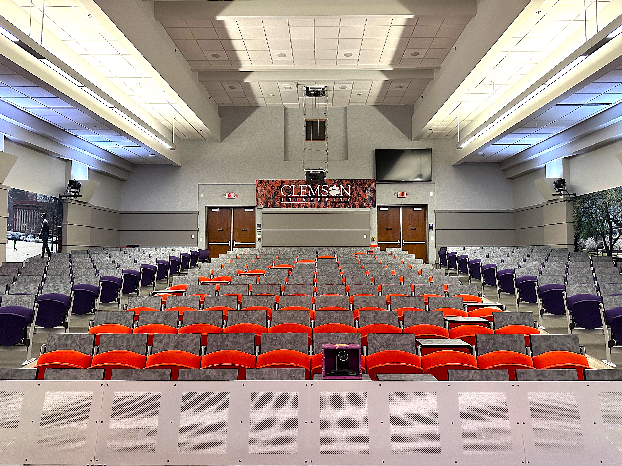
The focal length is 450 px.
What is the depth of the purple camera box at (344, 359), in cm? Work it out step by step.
Edges: (322, 361), (360, 361)
True size ≈ 28.6 cm
Apparent size = 360 − 322 = 38 px
Distance from the camera = focal length × true size ÷ apparent size = 450 × 28.6 ÷ 38 = 338.7 cm
